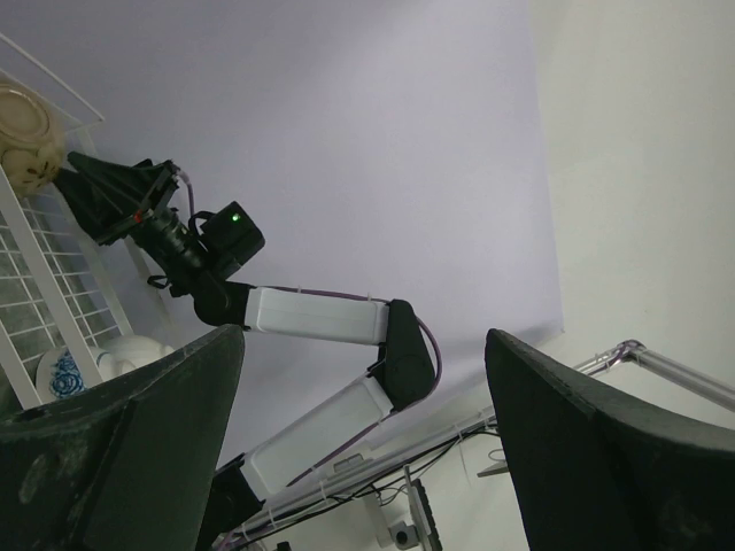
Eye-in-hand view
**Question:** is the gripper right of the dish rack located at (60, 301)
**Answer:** yes

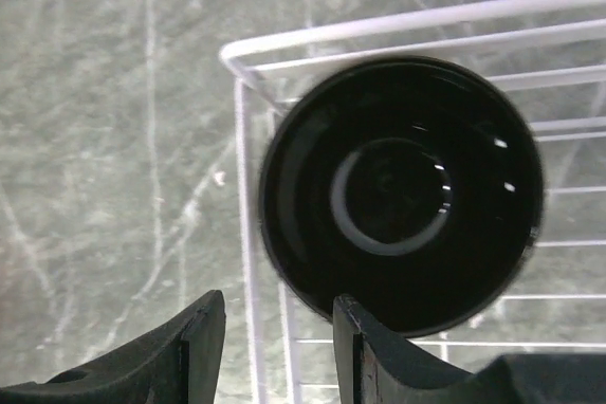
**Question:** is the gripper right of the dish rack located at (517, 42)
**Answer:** no

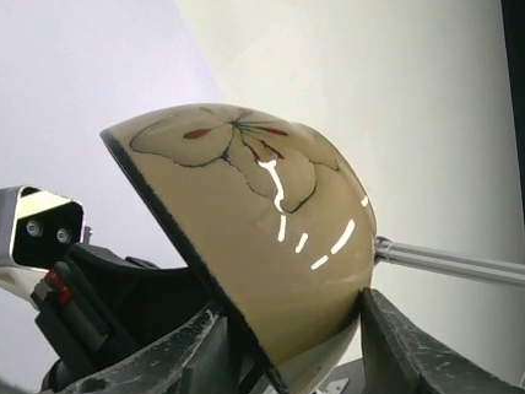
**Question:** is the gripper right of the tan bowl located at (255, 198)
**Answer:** yes

